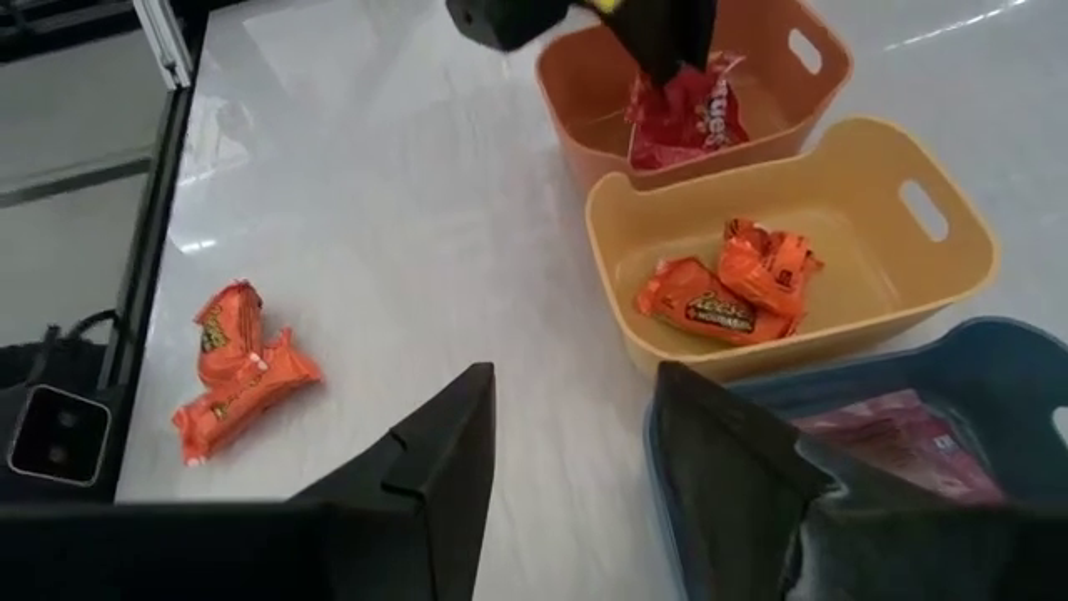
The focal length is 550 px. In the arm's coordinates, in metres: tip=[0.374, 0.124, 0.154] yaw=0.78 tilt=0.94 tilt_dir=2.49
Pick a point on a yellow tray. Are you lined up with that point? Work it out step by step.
Yellow tray: pixel (935, 251)
Going straight down, the gripper lands at: (622, 528)
Offset right in the image ≈ 0.148 m
Offset up in the image ≈ 0.104 m
Image right, in the arm's axes = (cos(yaw), sin(yaw)) = (cos(0.78), sin(0.78)) = (0.711, 0.703)
Image up, in the arm's axes = (-sin(yaw), cos(yaw)) = (-0.703, 0.711)
Move = offset right × image right + offset up × image up = 0.148 × (0.711, 0.703) + 0.104 × (-0.703, 0.711) = (0.032, 0.178) m
Target = tip + move = (0.374, 0.124) + (0.032, 0.178) = (0.406, 0.302) m
Length of the move = √(0.032² + 0.178²) = 0.181 m
Lined up (within 0.02 m)? 0.181 ≥ 0.02, so no
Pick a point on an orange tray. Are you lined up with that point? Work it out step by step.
Orange tray: pixel (685, 109)
Going straight down, the gripper lands at: (622, 528)
Offset right in the image ≈ 0.057 m
Offset up in the image ≈ 0.221 m
Image right, in the arm's axes = (cos(yaw), sin(yaw)) = (cos(0.78), sin(0.78)) = (0.711, 0.703)
Image up, in the arm's axes = (-sin(yaw), cos(yaw)) = (-0.703, 0.711)
Move = offset right × image right + offset up × image up = 0.057 × (0.711, 0.703) + 0.221 × (-0.703, 0.711) = (-0.115, 0.197) m
Target = tip + move = (0.374, 0.124) + (-0.115, 0.197) = (0.259, 0.321) m
Length of the move = √((-0.115)² + 0.197²) = 0.228 m
Lined up (within 0.02 m)? 0.228 ≥ 0.02, so no
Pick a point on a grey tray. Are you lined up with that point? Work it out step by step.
Grey tray: pixel (1002, 376)
Going straight down, the gripper lands at: (622, 528)
Offset right in the image ≈ 0.152 m
Offset up in the image ≈ 0.045 m
Image right, in the arm's axes = (cos(yaw), sin(yaw)) = (cos(0.78), sin(0.78)) = (0.711, 0.703)
Image up, in the arm's axes = (-sin(yaw), cos(yaw)) = (-0.703, 0.711)
Move = offset right × image right + offset up × image up = 0.152 × (0.711, 0.703) + 0.045 × (-0.703, 0.711) = (0.076, 0.139) m
Target = tip + move = (0.374, 0.124) + (0.076, 0.139) = (0.450, 0.263) m
Length of the move = √(0.076² + 0.139²) = 0.158 m
Lined up (within 0.02 m)? 0.158 ≥ 0.02, so no
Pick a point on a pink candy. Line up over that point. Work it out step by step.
Pink candy: pixel (895, 436)
Going straight down, the gripper lands at: (622, 528)
Offset right in the image ≈ 0.117 m
Offset up in the image ≈ 0.030 m
Image right, in the arm's axes = (cos(yaw), sin(yaw)) = (cos(0.78), sin(0.78)) = (0.711, 0.703)
Image up, in the arm's axes = (-sin(yaw), cos(yaw)) = (-0.703, 0.711)
Move = offset right × image right + offset up × image up = 0.117 × (0.711, 0.703) + 0.030 × (-0.703, 0.711) = (0.062, 0.104) m
Target = tip + move = (0.374, 0.124) + (0.062, 0.104) = (0.436, 0.228) m
Length of the move = √(0.062² + 0.104²) = 0.121 m
Already lined up (within 0.02 m)? 0.121 ≥ 0.02, so no
